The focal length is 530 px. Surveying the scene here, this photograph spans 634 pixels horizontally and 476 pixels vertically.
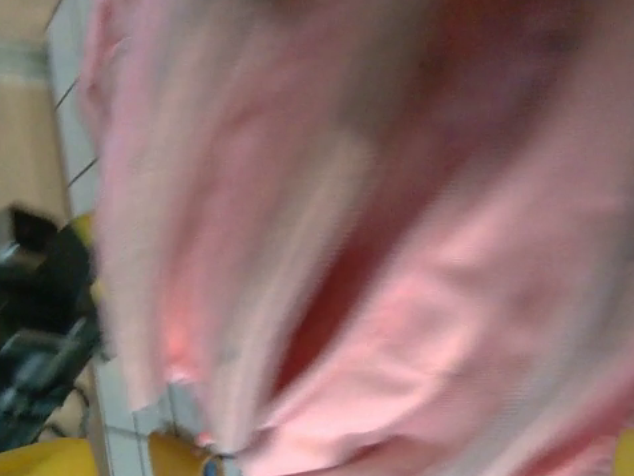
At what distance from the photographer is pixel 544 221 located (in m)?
0.133

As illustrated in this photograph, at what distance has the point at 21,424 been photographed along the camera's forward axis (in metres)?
0.338

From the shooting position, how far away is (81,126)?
0.610 metres

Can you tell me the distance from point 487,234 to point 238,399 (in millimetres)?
92

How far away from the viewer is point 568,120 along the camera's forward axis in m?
0.127

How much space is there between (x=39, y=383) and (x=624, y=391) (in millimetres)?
327

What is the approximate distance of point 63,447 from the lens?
8.6 cm

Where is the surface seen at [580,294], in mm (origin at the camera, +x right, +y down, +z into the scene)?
(68, 14, 131)

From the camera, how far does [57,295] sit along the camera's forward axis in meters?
0.330

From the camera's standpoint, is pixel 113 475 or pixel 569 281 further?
pixel 113 475

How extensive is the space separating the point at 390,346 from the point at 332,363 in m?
0.019

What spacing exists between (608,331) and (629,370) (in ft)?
0.042

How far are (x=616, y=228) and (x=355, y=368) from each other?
3.25 inches

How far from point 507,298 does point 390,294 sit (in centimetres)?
3.2

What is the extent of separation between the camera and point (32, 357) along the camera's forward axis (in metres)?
0.317

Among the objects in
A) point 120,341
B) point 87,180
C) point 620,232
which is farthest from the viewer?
point 87,180

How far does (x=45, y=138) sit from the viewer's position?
28.56 inches

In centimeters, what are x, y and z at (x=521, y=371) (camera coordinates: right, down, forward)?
(5.6, 3.7, 14.0)

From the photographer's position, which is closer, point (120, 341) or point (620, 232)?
point (620, 232)

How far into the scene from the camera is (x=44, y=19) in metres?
0.660

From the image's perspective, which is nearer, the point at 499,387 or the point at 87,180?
the point at 499,387

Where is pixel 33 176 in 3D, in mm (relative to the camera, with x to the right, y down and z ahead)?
(-372, -81, 707)

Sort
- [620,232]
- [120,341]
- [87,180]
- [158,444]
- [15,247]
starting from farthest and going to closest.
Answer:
[87,180] > [158,444] > [15,247] > [120,341] > [620,232]
